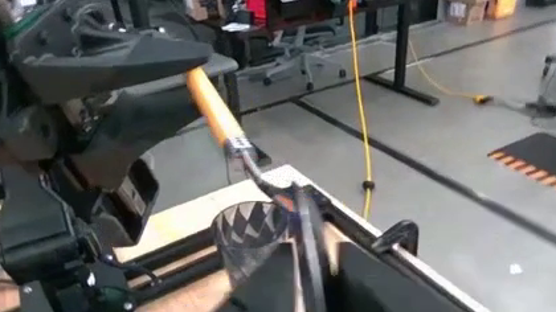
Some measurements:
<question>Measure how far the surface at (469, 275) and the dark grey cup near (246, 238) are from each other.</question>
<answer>1.56 metres</answer>
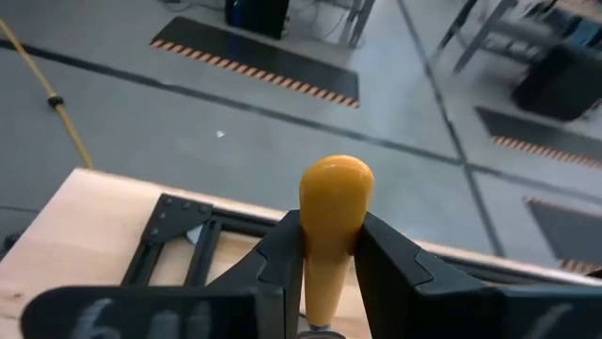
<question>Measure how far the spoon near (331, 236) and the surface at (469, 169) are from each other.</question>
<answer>2.40 metres</answer>
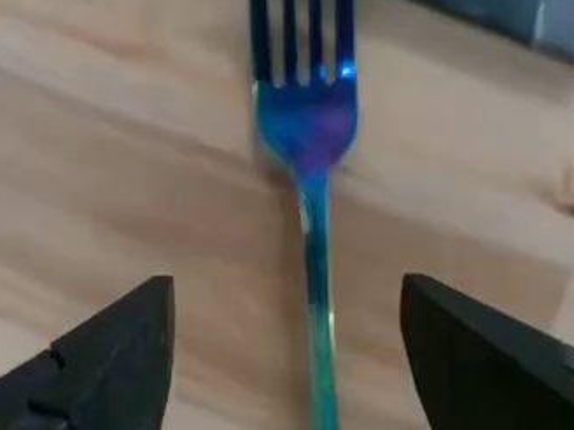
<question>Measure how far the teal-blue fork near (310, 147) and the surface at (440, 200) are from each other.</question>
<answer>0.03 metres</answer>
